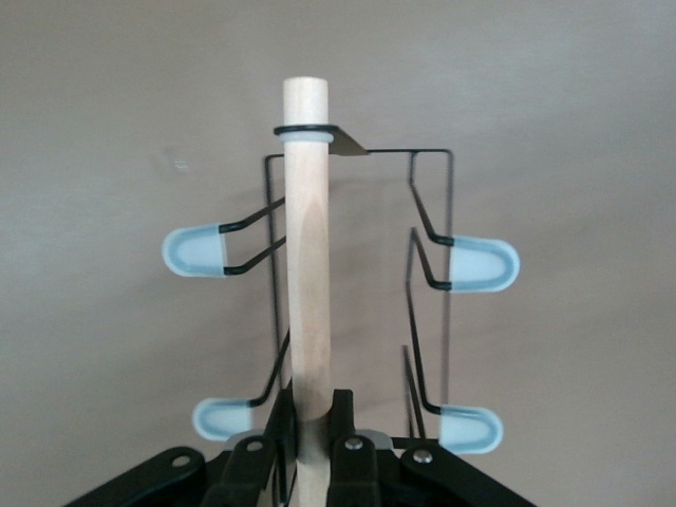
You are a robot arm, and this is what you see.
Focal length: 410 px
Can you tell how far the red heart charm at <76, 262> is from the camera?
This photo doesn't show any red heart charm.

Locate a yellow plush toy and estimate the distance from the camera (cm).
I don't see any yellow plush toy in this image.

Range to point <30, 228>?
It's roughly 40.6 centimetres from the lens.

